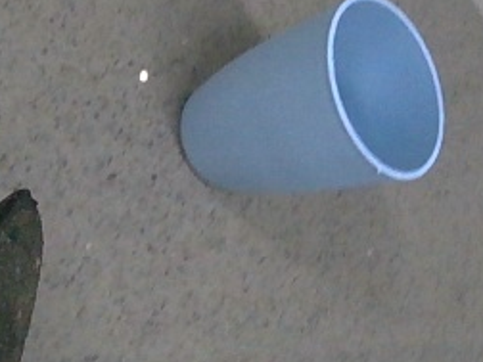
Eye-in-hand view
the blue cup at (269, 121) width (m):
0.070
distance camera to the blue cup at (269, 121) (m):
0.311
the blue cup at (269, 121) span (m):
0.118
